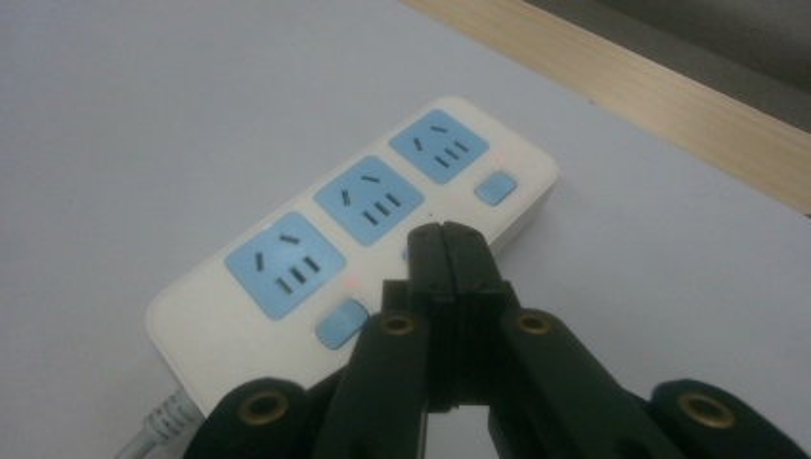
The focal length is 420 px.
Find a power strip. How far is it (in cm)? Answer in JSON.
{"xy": [261, 318], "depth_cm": 14.3}
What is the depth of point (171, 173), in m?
0.210
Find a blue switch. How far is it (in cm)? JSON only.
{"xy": [494, 190], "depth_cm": 17.5}
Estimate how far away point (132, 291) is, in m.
0.177
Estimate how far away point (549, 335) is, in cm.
7.0
